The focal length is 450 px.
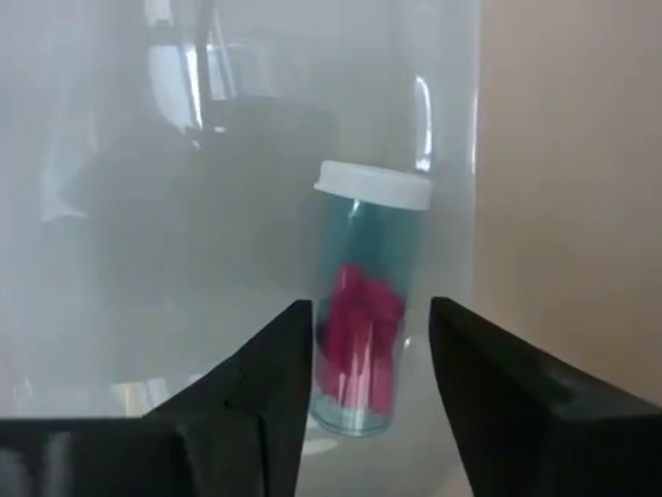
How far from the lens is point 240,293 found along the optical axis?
0.12 meters

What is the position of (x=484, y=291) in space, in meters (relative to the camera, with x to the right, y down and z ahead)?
(0.044, 0.012, 0.126)

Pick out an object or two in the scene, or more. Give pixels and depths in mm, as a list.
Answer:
- teal medicine bottle (366, 298): 106 mm

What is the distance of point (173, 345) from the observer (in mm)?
115

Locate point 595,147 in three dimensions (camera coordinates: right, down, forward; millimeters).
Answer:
(75, -29, 125)

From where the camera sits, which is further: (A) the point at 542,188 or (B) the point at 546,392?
(A) the point at 542,188

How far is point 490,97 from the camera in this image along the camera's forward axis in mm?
118

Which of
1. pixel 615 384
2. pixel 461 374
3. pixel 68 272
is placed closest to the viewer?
pixel 461 374

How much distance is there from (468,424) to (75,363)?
0.308 feet

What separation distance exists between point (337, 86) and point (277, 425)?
3.20 inches

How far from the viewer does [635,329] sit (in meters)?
0.14

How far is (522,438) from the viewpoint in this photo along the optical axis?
0.07 m

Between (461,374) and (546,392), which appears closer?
(546,392)

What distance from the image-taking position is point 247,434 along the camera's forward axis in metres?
0.05

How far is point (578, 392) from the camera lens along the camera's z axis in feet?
0.21

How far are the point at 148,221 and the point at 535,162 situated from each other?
0.341 ft

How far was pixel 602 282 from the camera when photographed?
0.13 m

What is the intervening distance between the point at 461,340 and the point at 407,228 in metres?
0.04
